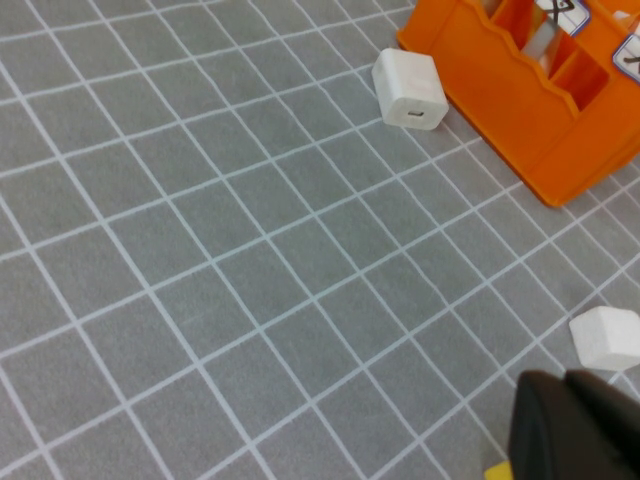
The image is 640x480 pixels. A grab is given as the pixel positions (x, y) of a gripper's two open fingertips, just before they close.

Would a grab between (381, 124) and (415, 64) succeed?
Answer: No

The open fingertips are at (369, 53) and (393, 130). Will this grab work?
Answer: Yes

